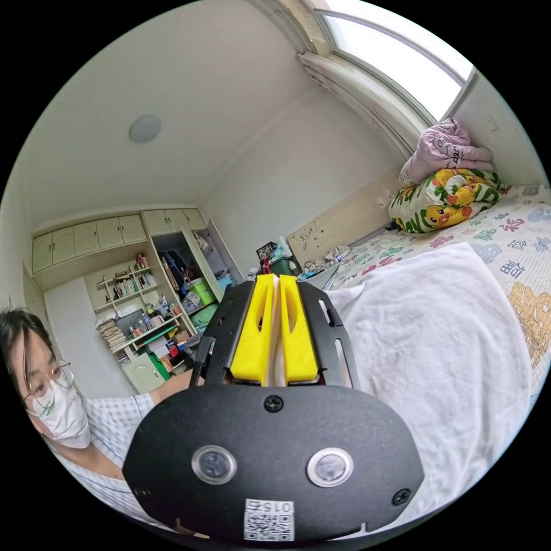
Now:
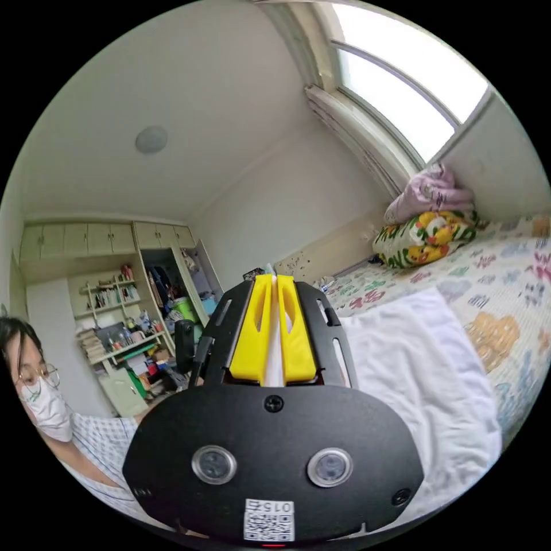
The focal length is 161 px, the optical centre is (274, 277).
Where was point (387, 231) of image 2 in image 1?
[403, 194]
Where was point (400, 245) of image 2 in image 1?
[418, 206]
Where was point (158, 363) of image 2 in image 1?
[178, 344]
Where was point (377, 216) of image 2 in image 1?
[392, 179]
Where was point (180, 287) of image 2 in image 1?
[195, 268]
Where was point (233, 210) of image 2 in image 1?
[240, 186]
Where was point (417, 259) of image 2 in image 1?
[437, 221]
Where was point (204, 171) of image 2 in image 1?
[205, 151]
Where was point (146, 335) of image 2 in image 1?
[165, 319]
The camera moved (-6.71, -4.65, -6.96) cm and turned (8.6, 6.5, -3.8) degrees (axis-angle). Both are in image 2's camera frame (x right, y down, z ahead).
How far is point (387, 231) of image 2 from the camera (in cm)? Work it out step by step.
Match in image 1: (403, 194)
Lens distortion: too large to triangulate
Depth ≈ 162.9 cm
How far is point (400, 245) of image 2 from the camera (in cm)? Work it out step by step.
Match in image 1: (418, 206)
Lens distortion: too large to triangulate
Depth ≈ 109.8 cm
